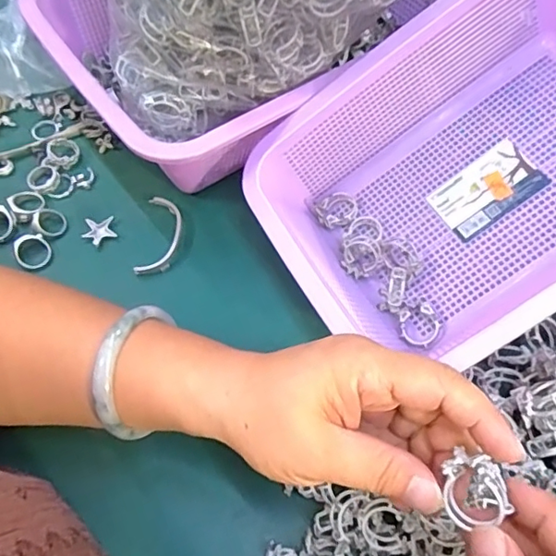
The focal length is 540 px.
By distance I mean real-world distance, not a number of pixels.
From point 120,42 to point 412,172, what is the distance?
225mm

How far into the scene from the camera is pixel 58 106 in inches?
17.39

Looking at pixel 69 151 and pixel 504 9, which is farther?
pixel 69 151

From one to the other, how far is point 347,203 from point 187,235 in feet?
0.392

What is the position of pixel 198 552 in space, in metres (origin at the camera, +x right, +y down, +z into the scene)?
(-0.044, 0.150, 0.293)

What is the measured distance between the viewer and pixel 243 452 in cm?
23.2

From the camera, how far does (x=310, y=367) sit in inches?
8.82

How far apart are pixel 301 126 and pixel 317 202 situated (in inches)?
2.45

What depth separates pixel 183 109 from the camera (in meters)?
0.361

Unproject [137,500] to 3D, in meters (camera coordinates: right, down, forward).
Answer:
(-0.080, 0.126, 0.304)

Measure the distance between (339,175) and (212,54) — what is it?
12.3 centimetres

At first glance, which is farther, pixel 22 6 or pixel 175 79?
pixel 22 6

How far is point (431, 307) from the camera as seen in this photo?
0.352m

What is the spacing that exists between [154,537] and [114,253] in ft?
0.614

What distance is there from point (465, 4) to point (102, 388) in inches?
12.33

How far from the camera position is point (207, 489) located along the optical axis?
0.305 metres

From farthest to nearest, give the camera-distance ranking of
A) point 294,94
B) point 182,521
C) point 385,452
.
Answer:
point 294,94 → point 182,521 → point 385,452

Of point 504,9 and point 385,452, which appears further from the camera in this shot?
point 504,9

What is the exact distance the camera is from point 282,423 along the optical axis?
220mm

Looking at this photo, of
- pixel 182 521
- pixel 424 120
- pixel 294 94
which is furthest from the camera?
pixel 424 120

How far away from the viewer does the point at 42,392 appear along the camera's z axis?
0.276 meters

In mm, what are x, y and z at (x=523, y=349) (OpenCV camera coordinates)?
(150, 44, 329)

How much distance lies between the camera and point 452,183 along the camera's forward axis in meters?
0.374
